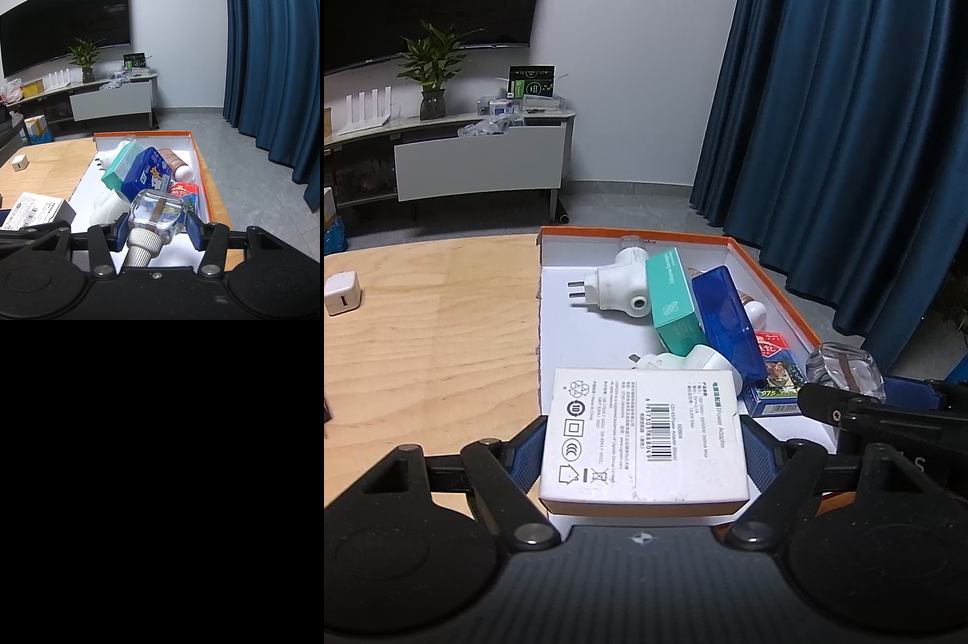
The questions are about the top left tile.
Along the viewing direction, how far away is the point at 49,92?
1299 millimetres
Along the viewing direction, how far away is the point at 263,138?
1191 millimetres
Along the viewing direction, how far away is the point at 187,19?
1319 millimetres
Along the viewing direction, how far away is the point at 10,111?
1219 millimetres
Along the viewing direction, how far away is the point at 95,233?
85 millimetres
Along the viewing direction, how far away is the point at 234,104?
1473 millimetres
